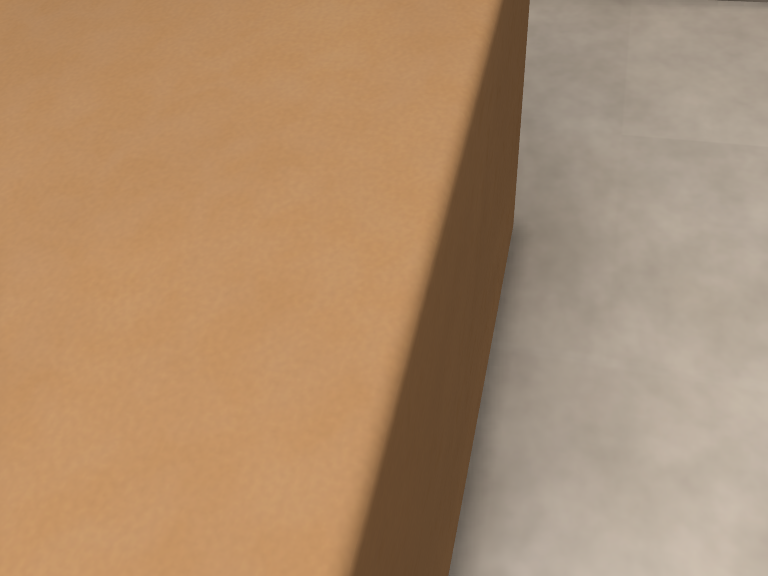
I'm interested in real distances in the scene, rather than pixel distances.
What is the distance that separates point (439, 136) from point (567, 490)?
722 mm

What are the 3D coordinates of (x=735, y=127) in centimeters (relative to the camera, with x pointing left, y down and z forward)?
(-77.7, -35.5, 151.1)

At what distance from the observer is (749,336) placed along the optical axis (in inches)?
47.18

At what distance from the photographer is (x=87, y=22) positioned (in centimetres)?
71.1

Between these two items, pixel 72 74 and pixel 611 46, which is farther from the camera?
pixel 611 46

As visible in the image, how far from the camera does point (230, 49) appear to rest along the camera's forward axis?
25.76 inches

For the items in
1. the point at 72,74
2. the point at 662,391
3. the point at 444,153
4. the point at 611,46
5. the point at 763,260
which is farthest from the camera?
the point at 611,46

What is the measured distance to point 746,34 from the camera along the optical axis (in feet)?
5.586

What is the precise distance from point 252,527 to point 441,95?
379mm

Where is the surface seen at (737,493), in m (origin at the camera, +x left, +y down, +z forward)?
(-0.538, 0.313, 1.040)

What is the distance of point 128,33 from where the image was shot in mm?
690

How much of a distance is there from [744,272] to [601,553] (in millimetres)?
613

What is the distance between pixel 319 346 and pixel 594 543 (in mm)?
759

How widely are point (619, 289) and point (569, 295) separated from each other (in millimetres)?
94

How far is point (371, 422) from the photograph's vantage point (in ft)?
1.334

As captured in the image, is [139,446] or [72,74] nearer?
[139,446]

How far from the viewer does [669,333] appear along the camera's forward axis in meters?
1.218

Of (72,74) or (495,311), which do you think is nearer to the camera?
(72,74)

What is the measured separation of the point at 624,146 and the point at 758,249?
0.364 m

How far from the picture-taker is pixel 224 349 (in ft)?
1.467

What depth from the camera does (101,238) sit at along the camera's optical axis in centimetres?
52.0

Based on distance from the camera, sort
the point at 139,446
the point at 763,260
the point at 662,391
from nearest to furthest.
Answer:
the point at 139,446
the point at 662,391
the point at 763,260

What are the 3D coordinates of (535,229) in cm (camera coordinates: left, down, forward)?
(-30.9, -11.9, 139.4)
